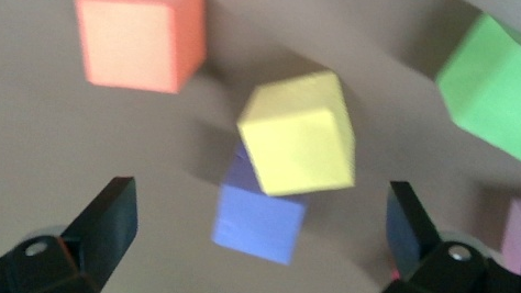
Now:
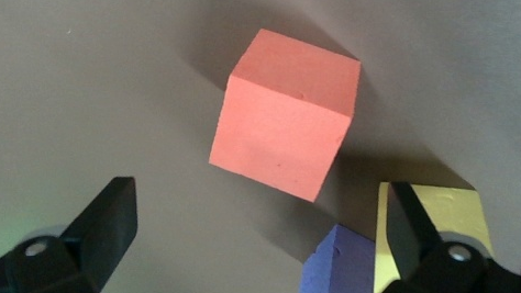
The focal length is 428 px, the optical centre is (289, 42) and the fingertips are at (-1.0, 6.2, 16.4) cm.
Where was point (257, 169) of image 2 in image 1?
[124, 75]
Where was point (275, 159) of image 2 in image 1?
[132, 61]
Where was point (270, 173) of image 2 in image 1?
[135, 76]
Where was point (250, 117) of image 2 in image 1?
[103, 32]
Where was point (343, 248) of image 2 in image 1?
[242, 152]
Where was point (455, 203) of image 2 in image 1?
[318, 87]
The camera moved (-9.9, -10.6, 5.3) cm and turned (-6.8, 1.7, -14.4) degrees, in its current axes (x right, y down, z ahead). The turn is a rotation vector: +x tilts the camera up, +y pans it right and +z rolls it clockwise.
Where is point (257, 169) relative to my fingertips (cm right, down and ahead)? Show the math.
In image 1: (124, 75)
Lens distortion: small
Without the rotation = (124, 75) rotated by (6.8, -1.7, 14.4) degrees = (112, -20)
Disparity in y = -20 - 169 = -189 px
Pixels from centre = -20 - 42 = -62 px
Depth = (focal length · move down - pixels from centre · move ahead) / disparity = (428 · (-10.6) - (-62) · 5.3) / (-189) = (-4536.8 - (-328.6)) / (-189) = -4208.2 / (-189) = 22.3 cm
Right of the camera = (x - centre x) · depth / focal length = (257 - 289) · 22.3 / 428 = -1.7 cm
Down from the camera = (y - centre y) · depth / focal length = (169 - 42) · 22.3 / 428 = 6.6 cm
From the fingertips = (right, down, depth) - fingertips = (-1.7, 6.6, 22.3) - (-1.0, 6.2, 16.4) = (-0.7, 0.4, 5.9) cm
Is that point where the fingertips would close? no
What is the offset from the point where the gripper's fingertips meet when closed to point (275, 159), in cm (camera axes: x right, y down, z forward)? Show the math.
In image 1: (132, 61)
Lens distortion: small
Without the rotation = (132, 61) rotated by (6.8, -1.7, 14.4) degrees = (123, -31)
Disparity in y = -31 - 159 = -190 px
Pixels from centre = -31 - 42 = -73 px
Depth = (focal length · move down - pixels from centre · move ahead) / disparity = (428 · (-10.6) - (-73) · 5.3) / (-190) = (-4536.8 - (-386.9)) / (-190) = -4149.9 / (-190) = 21.8 cm
Right of the camera = (x - centre x) · depth / focal length = (275 - 289) · 21.8 / 428 = -0.7 cm
Down from the camera = (y - centre y) · depth / focal length = (159 - 42) · 21.8 / 428 = 6.0 cm
From the fingertips = (right, down, depth) - fingertips = (-0.7, 6.0, 21.8) - (-1.0, 6.2, 16.4) = (0.3, -0.2, 5.4) cm
Is that point where the fingertips would close? no
